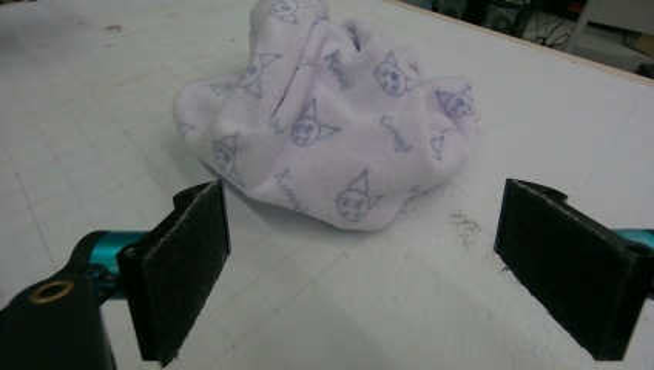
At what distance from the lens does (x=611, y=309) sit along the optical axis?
0.07 metres

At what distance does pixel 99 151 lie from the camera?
238 mm

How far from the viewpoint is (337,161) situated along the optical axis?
180 mm

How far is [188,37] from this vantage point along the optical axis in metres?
0.39

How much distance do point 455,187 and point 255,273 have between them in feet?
0.45

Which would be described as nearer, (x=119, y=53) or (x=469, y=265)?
(x=469, y=265)

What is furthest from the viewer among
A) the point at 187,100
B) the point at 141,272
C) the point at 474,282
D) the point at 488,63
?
the point at 488,63

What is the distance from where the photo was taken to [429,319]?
15.7 cm

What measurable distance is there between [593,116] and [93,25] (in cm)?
55.2

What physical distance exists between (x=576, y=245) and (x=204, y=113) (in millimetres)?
208

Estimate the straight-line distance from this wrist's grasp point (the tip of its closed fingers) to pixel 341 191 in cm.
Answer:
6.9

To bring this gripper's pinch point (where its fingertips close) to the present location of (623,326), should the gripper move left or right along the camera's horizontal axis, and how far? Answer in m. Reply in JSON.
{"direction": "right", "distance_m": 0.049}

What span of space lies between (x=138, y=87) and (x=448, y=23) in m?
0.37

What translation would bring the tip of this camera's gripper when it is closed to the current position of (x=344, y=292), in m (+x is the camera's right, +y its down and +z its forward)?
(0.000, 0.047, 0.053)

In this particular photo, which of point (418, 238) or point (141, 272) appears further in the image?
point (418, 238)

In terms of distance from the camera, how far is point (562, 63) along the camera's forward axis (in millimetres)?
353

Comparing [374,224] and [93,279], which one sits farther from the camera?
[374,224]

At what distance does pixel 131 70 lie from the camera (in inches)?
12.97

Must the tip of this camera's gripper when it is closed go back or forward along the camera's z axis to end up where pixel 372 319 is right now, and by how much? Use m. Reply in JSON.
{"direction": "forward", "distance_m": 0.043}

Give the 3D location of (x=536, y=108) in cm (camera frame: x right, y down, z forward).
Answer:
(18.4, -6.7, 29.2)

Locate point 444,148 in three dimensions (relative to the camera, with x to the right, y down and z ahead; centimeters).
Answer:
(7.2, -2.2, 20.3)

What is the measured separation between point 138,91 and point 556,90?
15.22 inches

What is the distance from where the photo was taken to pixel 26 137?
0.25 meters

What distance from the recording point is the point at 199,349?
146 millimetres

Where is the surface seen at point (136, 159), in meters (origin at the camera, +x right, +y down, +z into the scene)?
(-0.133, -0.017, 0.233)

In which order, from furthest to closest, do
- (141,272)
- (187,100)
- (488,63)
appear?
(488,63) > (187,100) > (141,272)

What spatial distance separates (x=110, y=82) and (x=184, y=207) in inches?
11.88
